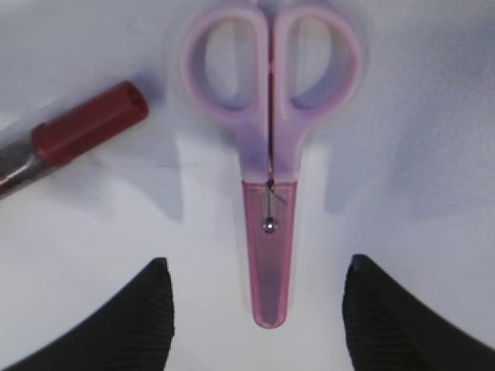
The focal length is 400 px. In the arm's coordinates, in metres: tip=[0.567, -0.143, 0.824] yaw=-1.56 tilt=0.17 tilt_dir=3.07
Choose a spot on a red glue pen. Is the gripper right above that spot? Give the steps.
Red glue pen: at (78, 136)
Spot straight below the gripper: (256, 214)
Error right in the image ≈ -0.052 m
Error up in the image ≈ 0.033 m
Image right, in the arm's axes = (cos(yaw), sin(yaw)) = (cos(-1.56), sin(-1.56)) = (0.011, -1.000)
Image up, in the arm's axes = (-sin(yaw), cos(yaw)) = (1.000, 0.011)
Move = error right × image right + error up × image up = -0.052 × (0.011, -1.000) + 0.033 × (1.000, 0.011) = (0.032, 0.052) m
Goal = tip + move = (0.567, -0.143) + (0.032, 0.052) = (0.599, -0.091) m
Distance to move = √(0.032² + 0.052²) = 0.061 m
Lined up (within 0.02 m)? 0.061 ≥ 0.02, so no
